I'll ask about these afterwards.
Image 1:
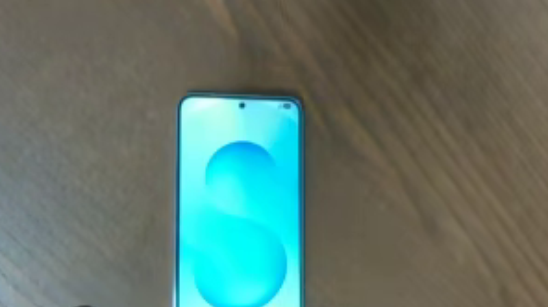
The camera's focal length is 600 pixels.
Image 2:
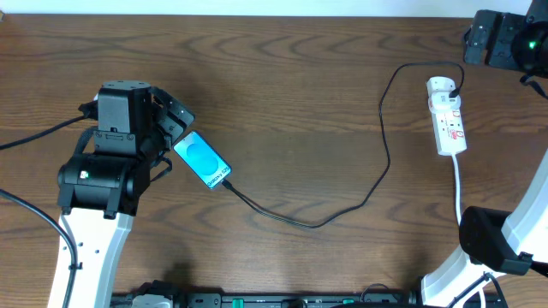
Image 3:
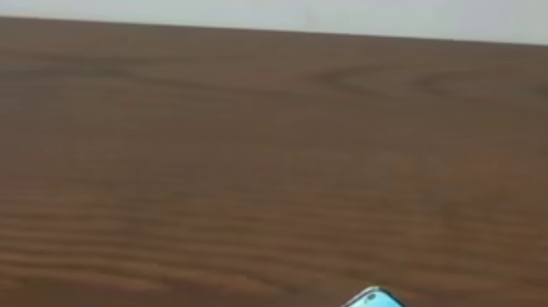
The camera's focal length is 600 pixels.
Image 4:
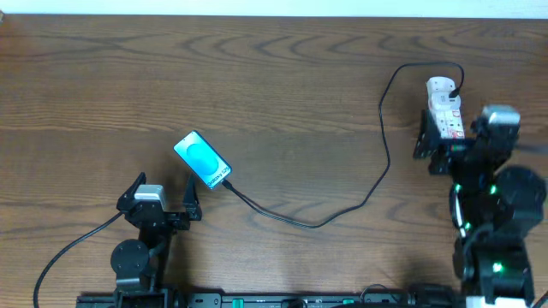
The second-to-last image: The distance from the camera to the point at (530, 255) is 13.2 inches.
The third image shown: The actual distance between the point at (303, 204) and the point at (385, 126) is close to 4.4 inches.
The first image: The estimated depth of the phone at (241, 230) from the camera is 13.6 inches.
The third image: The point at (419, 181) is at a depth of 15.7 inches.
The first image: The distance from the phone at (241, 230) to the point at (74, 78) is 4.6 inches.
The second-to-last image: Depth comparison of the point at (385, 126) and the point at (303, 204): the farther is the point at (385, 126).
